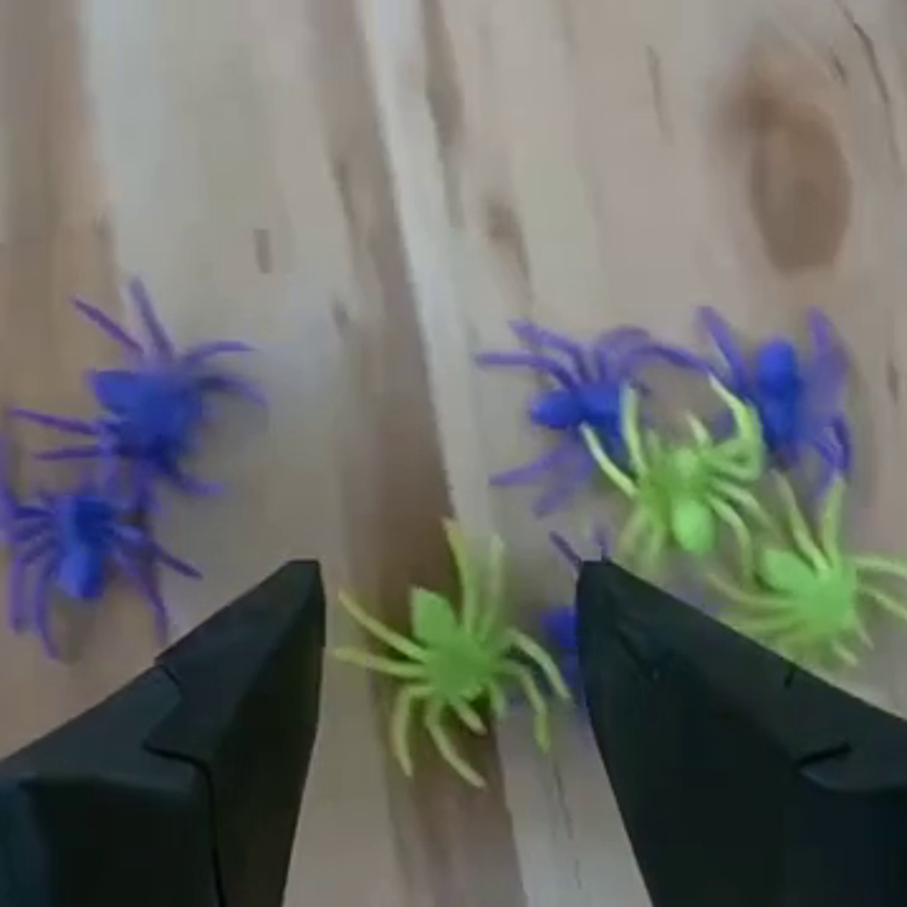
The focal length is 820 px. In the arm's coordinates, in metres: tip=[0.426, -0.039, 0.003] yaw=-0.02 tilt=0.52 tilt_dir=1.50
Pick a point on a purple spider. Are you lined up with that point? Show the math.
Purple spider: at (572, 405)
Spot straight below the gripper: (451, 604)
Gap right in the picture ≈ 0.019 m
Gap up in the picture ≈ 0.029 m
Picture right, in the arm's axes = (cos(yaw), sin(yaw)) = (cos(-0.02), sin(-0.02)) = (1.000, -0.020)
Picture up, in the arm's axes = (-sin(yaw), cos(yaw)) = (0.020, 1.000)
Move = gap right × picture right + gap up × picture up = 0.019 × (1.000, -0.020) + 0.029 × (0.020, 1.000) = (0.020, 0.029) m
Target = tip + move = (0.426, -0.039) + (0.020, 0.029) = (0.446, -0.010) m
Length of the move = √(0.020² + 0.029²) = 0.035 m
Lined up (within 0.02 m)? 0.035 ≥ 0.02, so no
